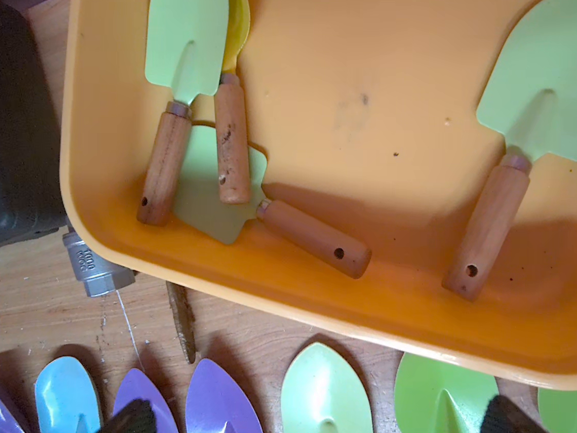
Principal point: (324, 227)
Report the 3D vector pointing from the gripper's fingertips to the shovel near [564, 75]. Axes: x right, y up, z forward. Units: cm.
(15.0, 13.4, 11.6)
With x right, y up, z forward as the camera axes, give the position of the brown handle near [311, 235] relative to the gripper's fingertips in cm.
(-0.6, 4.1, 14.0)
